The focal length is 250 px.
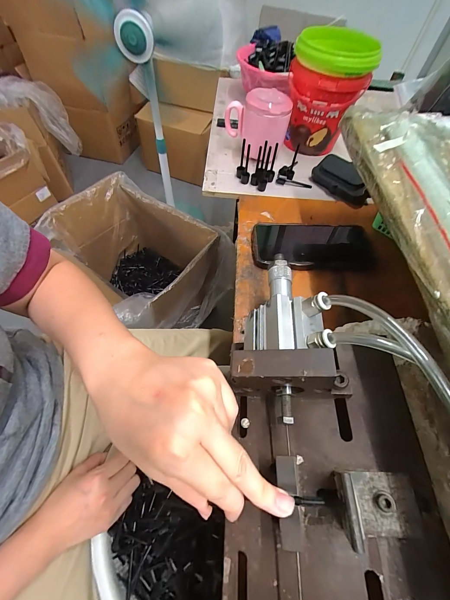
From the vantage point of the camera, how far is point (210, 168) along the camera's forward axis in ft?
1.529

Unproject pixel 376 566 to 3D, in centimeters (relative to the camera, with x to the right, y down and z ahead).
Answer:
(9.7, 17.1, 16.2)

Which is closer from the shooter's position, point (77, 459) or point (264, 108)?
point (77, 459)

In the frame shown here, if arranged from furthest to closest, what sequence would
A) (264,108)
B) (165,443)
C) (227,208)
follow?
(227,208)
(264,108)
(165,443)

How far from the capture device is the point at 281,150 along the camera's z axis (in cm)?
50.0

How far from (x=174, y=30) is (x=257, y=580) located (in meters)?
1.917

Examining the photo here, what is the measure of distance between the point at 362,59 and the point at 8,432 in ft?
2.095

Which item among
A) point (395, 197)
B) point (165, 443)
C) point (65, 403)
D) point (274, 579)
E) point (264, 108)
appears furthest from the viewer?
point (264, 108)

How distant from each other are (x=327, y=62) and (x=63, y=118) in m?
1.447

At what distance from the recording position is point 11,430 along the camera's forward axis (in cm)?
24.3

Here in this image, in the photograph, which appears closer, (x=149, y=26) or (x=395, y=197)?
(x=395, y=197)

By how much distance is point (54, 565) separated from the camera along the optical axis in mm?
292

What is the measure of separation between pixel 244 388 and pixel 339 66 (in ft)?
1.566

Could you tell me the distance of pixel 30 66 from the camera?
4.761 feet

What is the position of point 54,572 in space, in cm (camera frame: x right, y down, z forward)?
(-19.5, 31.1, 28.8)

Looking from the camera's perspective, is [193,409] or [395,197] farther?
[395,197]

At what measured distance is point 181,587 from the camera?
306 millimetres

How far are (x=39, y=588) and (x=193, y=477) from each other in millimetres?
320

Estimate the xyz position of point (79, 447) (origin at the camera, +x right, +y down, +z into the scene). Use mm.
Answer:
(-208, 212, 363)

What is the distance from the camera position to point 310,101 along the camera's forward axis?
418 millimetres

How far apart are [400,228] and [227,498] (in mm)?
226

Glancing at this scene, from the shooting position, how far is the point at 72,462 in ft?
1.138

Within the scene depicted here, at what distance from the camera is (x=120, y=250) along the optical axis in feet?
3.379
